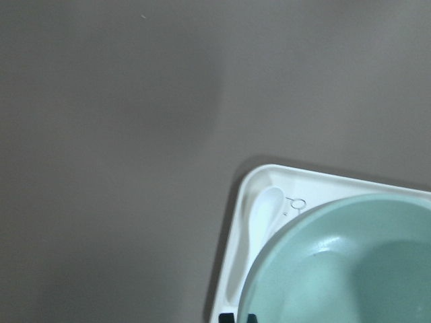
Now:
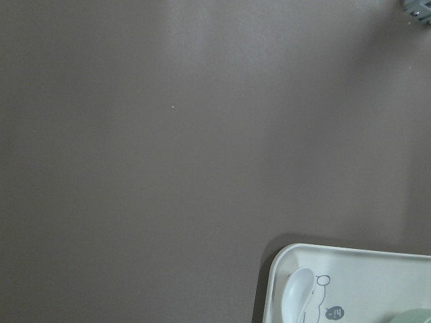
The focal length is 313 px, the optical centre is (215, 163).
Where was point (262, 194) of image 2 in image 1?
[236, 113]
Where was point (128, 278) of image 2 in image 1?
[98, 182]
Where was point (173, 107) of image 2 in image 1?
[142, 16]
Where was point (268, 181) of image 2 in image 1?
[243, 100]
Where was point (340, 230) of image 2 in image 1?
[319, 157]
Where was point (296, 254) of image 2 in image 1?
[269, 175]
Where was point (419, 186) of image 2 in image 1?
[417, 119]
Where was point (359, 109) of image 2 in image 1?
[354, 29]
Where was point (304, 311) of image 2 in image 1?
[274, 231]
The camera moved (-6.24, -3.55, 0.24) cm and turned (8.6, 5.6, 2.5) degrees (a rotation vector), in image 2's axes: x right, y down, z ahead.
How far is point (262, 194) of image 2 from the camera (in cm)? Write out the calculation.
In image 1: (236, 113)
Lens distortion: small
With the camera's turn undone = (236, 113) rotated by (-8.6, -5.6, -2.5) degrees = (204, 160)
Shift in x = 204 - 262 = -58 px
Pixels from centre = 204 - 215 = -11 px
Depth = (focal length × move right - pixels from centre × move ahead) / shift = (313 × (-6.24) - (-11) × 0.24) / (-58) = (-1953.12 - (-2.64)) / (-58) = -1950.48 / (-58) = 33.6 cm
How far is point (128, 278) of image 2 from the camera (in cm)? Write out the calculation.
In image 1: (98, 182)
Lens distortion: small
With the camera's turn undone = (98, 182) rotated by (-8.6, -5.6, -2.5) degrees = (61, 238)
Shift in x = 61 - 128 = -67 px
Pixels from centre = 61 - 215 = -154 px
Depth = (focal length × move right - pixels from centre × move ahead) / shift = (313 × (-6.24) - (-154) × 0.24) / (-67) = (-1953.12 - (-36.96)) / (-67) = -1916.16 / (-67) = 28.6 cm
